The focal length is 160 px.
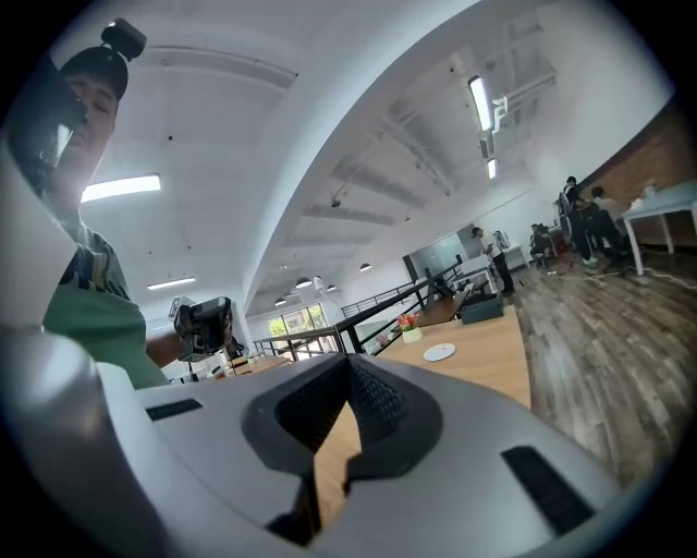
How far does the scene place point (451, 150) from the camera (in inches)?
114.89

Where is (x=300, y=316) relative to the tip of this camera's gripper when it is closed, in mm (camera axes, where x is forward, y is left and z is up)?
(8013, 2494, -2040)

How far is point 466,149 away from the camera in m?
2.908

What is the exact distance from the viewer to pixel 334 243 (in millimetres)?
6459

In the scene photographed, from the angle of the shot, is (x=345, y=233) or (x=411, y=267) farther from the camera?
(x=411, y=267)

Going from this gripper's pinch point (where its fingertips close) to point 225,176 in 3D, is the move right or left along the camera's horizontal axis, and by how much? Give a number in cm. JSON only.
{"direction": "left", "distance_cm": 205.2}

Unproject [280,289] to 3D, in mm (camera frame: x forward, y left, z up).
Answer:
(7591, 3305, -650)

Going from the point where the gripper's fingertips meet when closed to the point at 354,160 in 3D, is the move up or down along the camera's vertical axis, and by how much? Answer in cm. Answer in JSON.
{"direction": "up", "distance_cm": 231.8}

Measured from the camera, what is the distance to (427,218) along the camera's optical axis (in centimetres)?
606.6

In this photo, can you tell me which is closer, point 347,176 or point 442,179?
point 347,176

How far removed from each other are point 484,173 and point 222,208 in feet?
24.659

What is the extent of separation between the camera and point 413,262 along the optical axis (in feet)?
26.396

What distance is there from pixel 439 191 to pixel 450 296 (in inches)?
192.31

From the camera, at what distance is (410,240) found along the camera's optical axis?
22.349 ft

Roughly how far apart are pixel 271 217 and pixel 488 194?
21.105 feet

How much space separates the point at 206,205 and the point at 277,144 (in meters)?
2.162

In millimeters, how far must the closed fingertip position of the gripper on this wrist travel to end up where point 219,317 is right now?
346

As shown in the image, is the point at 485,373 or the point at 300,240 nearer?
the point at 485,373

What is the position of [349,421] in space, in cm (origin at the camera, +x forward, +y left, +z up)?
(48.2, -0.1, -52.8)

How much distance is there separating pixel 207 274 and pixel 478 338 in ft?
20.895

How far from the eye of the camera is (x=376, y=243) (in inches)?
315.11

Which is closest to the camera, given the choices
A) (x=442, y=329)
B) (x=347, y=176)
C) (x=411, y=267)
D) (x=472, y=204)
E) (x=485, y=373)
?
(x=485, y=373)

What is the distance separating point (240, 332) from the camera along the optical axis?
4.670 m

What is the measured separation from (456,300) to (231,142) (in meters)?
3.552

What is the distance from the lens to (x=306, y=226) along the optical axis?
4711 millimetres

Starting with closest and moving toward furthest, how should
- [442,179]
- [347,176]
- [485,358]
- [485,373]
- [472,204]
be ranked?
[485,373] → [485,358] → [347,176] → [442,179] → [472,204]

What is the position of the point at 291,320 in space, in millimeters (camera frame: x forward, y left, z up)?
(7813, 2871, -2256)
